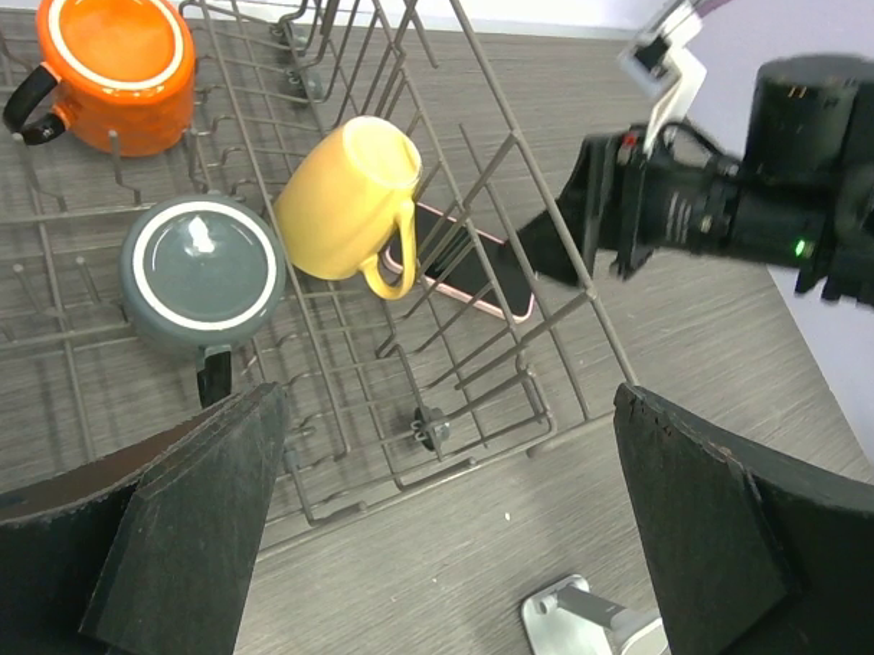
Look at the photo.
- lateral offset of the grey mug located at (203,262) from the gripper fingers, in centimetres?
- 13.4cm to the left
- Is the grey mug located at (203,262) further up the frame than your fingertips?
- yes
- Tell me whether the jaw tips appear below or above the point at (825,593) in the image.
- above
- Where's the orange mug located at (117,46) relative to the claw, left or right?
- left
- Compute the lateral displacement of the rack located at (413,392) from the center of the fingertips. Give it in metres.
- 0.034m to the left
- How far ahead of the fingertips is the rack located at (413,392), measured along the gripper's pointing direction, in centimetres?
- 16.6cm
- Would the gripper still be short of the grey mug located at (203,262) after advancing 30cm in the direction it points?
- no
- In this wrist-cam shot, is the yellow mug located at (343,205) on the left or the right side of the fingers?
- left
